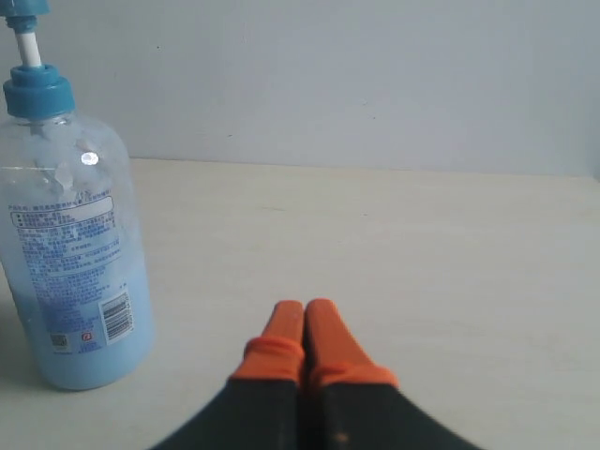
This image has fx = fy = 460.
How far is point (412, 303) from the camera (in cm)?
43.8
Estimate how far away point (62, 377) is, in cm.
33.2
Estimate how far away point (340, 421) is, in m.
0.07
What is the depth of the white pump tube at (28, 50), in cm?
25.1
